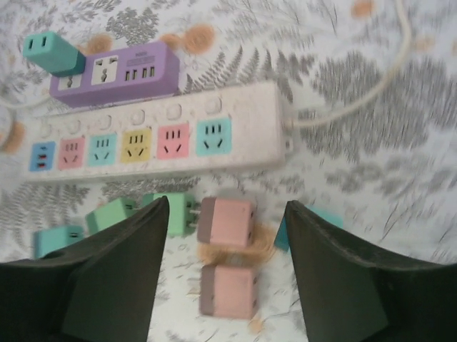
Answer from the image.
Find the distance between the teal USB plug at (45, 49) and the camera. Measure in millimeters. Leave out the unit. 287
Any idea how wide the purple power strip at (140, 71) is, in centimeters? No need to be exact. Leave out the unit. 6
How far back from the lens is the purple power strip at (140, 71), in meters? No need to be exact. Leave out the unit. 0.30
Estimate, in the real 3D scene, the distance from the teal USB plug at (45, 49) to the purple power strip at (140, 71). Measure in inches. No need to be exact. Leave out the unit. 4
